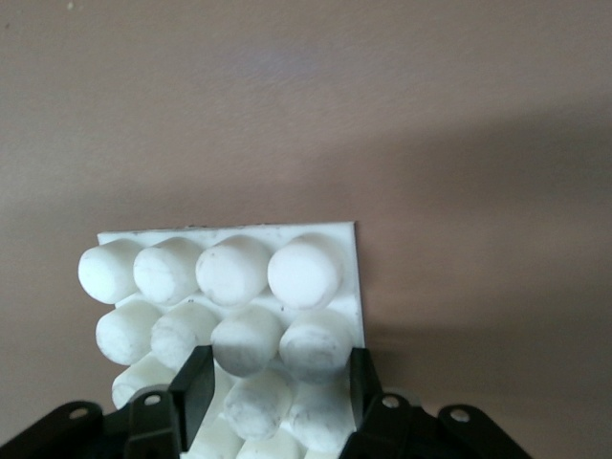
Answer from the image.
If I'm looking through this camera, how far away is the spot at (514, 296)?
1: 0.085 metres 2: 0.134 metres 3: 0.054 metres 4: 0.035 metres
2
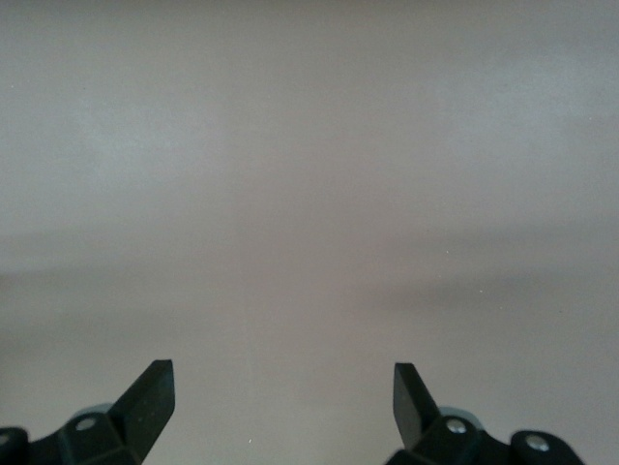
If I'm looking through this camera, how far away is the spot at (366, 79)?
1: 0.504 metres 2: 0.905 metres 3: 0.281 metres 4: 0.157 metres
1
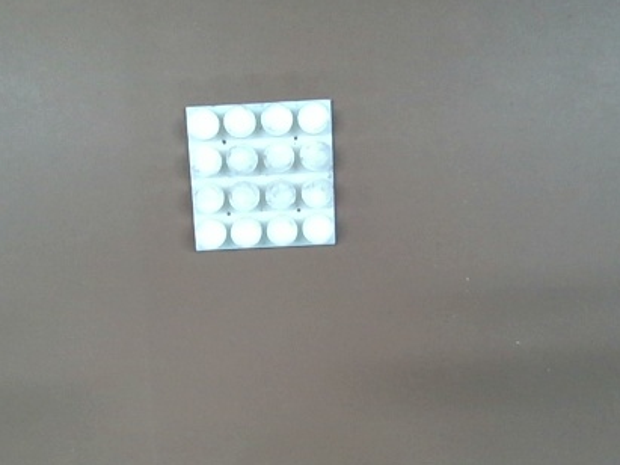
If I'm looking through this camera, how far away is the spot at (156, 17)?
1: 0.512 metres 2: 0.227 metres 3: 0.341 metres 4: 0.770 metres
1
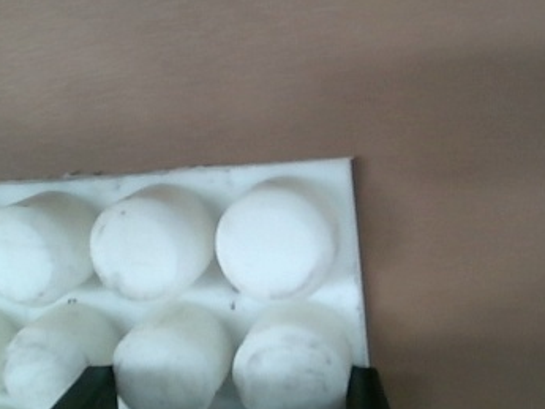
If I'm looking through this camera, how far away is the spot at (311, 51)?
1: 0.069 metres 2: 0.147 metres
2
